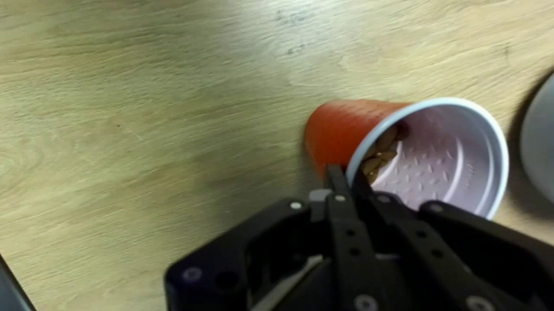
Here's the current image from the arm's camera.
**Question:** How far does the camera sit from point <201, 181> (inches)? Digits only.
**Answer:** 12.4

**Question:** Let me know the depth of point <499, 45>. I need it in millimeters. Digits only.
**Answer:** 293

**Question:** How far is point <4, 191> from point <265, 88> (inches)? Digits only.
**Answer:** 10.6

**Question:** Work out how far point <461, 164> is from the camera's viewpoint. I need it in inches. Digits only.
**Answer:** 7.5

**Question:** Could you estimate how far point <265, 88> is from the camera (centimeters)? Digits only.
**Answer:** 29.1

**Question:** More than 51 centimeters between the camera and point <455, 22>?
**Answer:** No.

